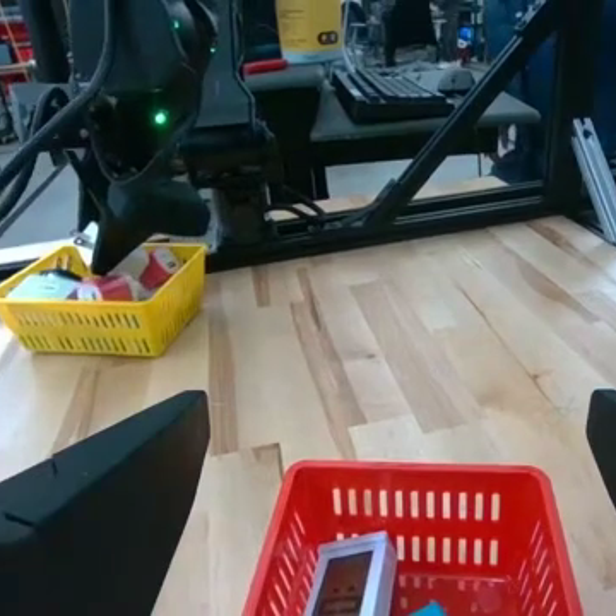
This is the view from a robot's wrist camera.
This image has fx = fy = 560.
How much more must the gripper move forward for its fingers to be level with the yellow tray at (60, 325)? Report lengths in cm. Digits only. 30.4
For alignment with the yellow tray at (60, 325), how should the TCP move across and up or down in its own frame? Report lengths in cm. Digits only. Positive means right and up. -23.9, -10.1
